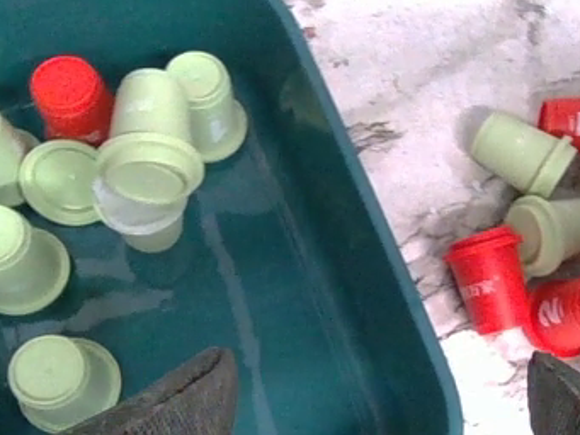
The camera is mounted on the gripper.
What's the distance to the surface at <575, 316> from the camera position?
The range from the camera to the surface at <575, 316> is 25.6 cm.
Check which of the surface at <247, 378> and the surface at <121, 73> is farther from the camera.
Between the surface at <247, 378> and the surface at <121, 73>, the one lying at greater depth is the surface at <121, 73>.
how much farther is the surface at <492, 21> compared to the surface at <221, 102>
Behind the surface at <221, 102>, at a greater camera distance, sits the surface at <492, 21>, by 7.7 cm.
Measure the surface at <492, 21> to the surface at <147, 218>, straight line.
A string stretched from the surface at <492, 21> to the surface at <147, 218> would measure 21.7 cm.
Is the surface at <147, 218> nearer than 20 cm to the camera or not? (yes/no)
no
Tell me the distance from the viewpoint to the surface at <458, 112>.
In this image, the depth of the surface at <458, 112> is roughly 33.5 cm.
